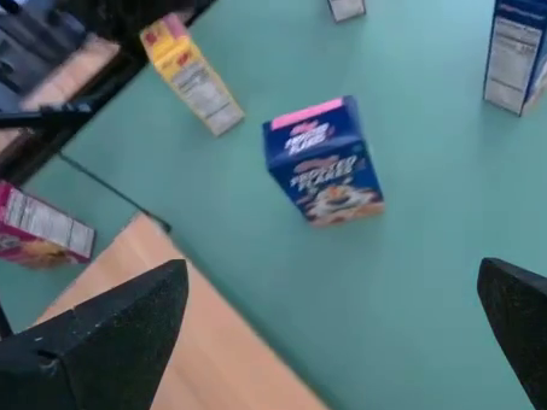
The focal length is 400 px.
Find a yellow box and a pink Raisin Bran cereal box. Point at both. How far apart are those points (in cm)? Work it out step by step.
Yellow box: at (182, 66), depth ≈ 39.7 cm
Pink Raisin Bran cereal box: at (0, 222), depth ≈ 41.5 cm
Gap across the image ≈ 25.4 cm
Depth gap = 41.5 - 39.7 = 1.8 cm
Straight-line distance = √(gap across the image² + depth gap²) = √(25.4² + 1.8²) = 25.5 cm
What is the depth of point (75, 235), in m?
0.47
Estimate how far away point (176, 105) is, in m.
0.55
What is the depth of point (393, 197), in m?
0.38
